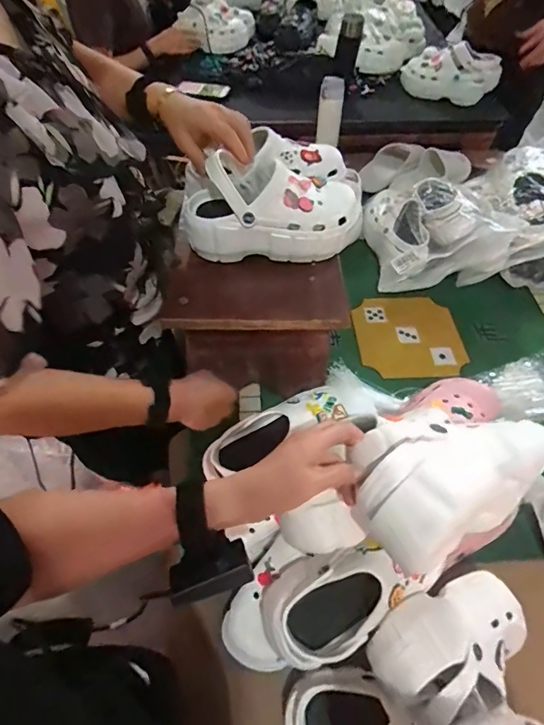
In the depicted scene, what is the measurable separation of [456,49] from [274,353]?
1.090 metres

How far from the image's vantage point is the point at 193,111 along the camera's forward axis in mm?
544

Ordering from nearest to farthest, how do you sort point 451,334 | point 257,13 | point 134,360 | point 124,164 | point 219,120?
point 124,164 → point 219,120 → point 134,360 → point 451,334 → point 257,13

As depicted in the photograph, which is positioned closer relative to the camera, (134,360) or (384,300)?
(134,360)

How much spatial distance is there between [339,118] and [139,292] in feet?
2.758

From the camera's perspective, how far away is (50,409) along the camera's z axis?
436 mm

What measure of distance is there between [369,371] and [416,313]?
0.564 feet

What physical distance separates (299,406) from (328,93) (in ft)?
2.920

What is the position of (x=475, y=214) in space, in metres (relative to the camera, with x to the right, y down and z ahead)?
(0.408, -0.299, 0.862)

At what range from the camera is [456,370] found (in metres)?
0.838

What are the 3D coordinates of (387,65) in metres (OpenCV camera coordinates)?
(0.344, -0.885, 1.250)

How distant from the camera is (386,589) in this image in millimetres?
460

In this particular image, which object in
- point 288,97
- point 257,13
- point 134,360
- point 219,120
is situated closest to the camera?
point 219,120

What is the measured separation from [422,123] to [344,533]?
1164 millimetres

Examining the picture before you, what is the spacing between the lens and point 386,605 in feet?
1.552

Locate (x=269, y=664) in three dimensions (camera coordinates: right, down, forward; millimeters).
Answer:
(-3, 364, 536)

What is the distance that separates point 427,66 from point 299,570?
133.9 cm

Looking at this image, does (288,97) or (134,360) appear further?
(288,97)

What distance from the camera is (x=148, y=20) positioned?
1.361 m

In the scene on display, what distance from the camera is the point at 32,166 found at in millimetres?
382

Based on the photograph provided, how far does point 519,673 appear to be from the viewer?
61.2cm

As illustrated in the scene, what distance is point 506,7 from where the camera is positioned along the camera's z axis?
1.137 m

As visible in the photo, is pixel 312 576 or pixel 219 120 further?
pixel 219 120
